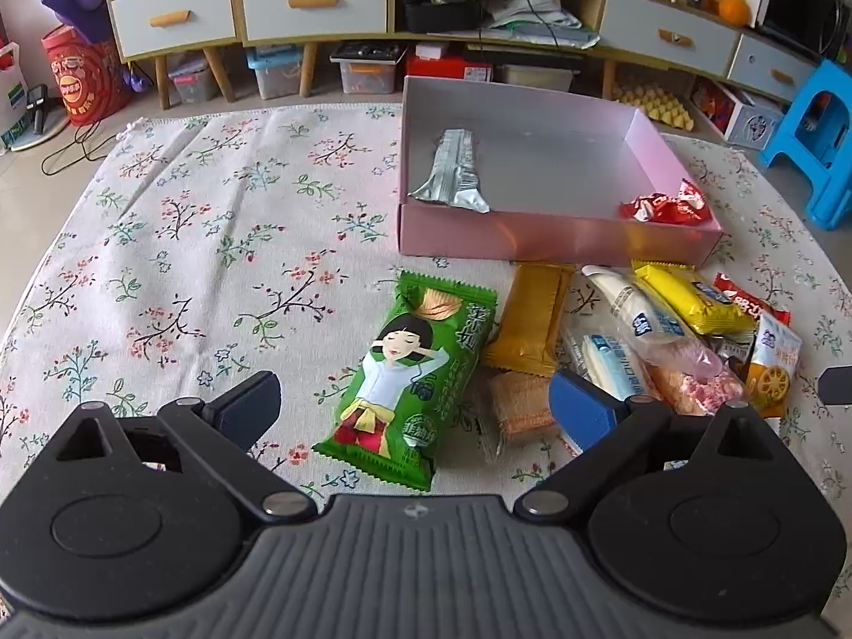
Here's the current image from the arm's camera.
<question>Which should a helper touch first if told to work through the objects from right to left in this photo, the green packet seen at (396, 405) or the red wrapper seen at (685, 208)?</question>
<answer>the red wrapper</answer>
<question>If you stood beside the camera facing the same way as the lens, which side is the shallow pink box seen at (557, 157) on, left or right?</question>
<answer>right</answer>
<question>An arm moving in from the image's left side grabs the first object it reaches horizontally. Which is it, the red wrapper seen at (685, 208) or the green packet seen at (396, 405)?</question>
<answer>the green packet</answer>
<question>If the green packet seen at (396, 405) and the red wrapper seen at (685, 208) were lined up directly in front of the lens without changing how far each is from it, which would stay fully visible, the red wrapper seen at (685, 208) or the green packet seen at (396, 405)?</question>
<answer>the green packet</answer>
